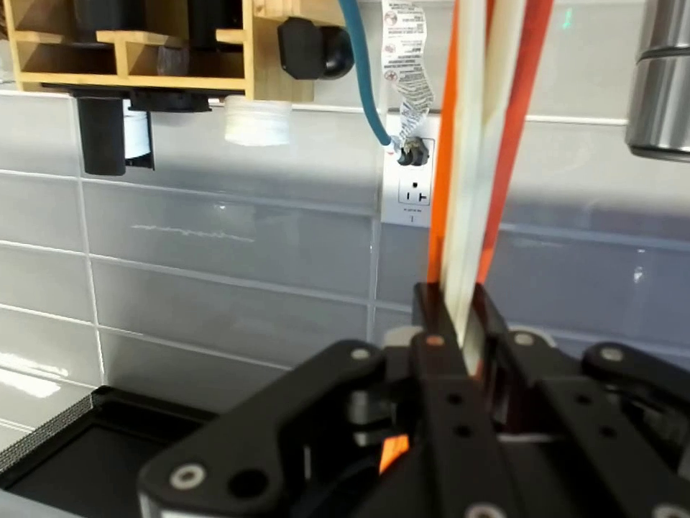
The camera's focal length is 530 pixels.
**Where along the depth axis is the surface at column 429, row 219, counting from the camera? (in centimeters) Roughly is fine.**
Close to 55 cm.

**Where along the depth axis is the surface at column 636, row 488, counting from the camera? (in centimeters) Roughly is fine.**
Close to 7 cm.

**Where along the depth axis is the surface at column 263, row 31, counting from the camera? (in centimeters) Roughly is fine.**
Close to 43 cm.

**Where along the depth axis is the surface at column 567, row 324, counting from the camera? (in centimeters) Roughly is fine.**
Close to 53 cm.

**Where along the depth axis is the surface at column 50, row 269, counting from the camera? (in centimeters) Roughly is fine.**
Close to 76 cm.

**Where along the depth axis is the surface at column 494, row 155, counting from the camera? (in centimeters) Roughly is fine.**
Close to 15 cm.

